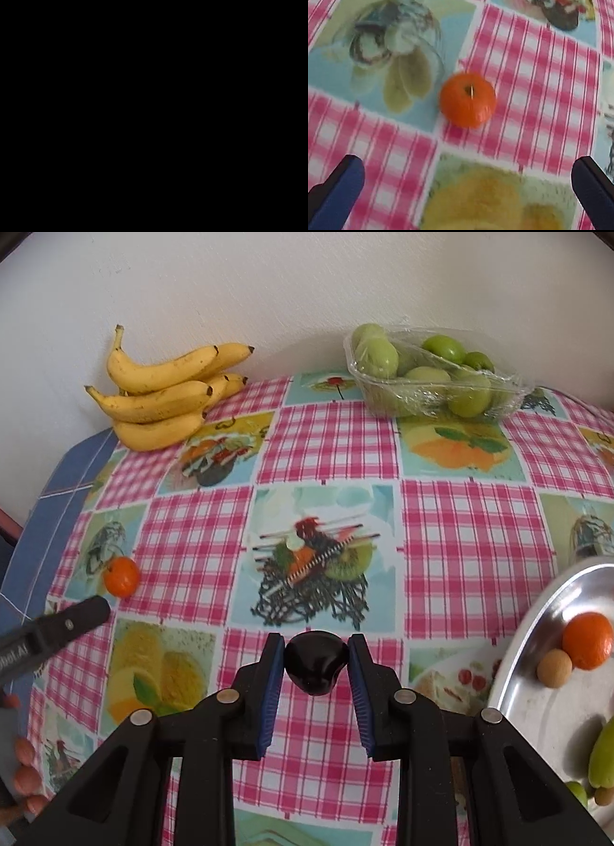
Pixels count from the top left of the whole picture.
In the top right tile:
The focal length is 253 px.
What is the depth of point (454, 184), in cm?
15.9
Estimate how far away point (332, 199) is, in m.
0.074
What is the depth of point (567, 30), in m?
0.226
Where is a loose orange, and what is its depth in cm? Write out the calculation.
Location: (467, 99)
Edges: (444, 83), (490, 117)
Apparent span = √((490 - 444)² + (117 - 83)²) = 57 px
Actual span ≈ 3.6 cm
Distance = focal length × actual span / apparent span = 253 × 3.6 / 57 = 16.0 cm
